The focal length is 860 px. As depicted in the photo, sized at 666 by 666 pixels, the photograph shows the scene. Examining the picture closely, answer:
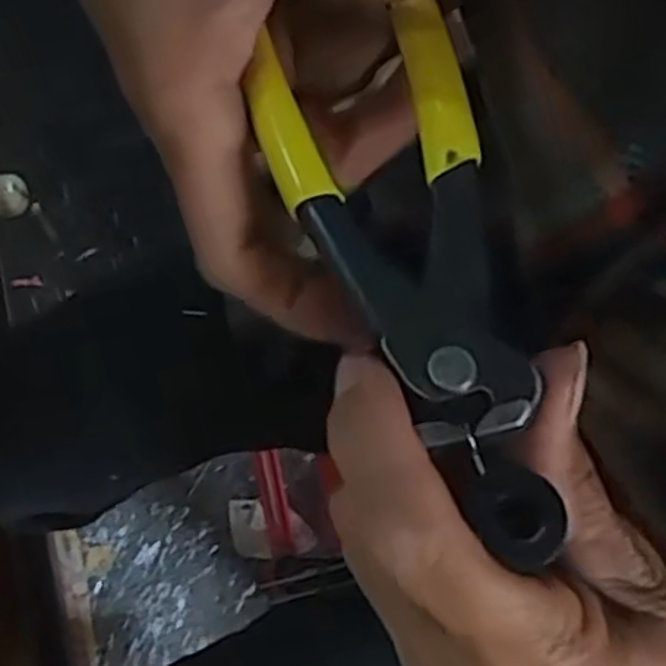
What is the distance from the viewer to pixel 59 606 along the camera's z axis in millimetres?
923

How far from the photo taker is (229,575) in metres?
1.000

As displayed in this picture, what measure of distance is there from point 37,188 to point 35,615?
0.547 meters

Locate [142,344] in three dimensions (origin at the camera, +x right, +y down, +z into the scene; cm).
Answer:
(-10.2, 0.6, 45.3)

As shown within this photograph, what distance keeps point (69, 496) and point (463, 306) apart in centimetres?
37.8

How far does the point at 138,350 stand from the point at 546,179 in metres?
0.261

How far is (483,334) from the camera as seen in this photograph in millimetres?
178

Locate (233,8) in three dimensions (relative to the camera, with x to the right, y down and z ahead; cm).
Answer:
(-2.2, -7.0, 18.6)

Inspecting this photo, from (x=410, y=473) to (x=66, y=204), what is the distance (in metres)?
1.024

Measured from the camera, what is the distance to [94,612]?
3.211 ft

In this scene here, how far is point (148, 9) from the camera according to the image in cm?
18.7

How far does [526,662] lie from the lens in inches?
6.30

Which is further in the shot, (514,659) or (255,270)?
(255,270)

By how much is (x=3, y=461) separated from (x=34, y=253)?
668 mm

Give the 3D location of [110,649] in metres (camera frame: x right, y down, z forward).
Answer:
(-0.259, 0.369, 0.972)

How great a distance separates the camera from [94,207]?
1096 millimetres

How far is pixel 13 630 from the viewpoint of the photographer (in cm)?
87.6

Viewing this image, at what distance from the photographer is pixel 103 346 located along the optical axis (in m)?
0.446

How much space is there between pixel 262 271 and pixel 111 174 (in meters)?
0.989
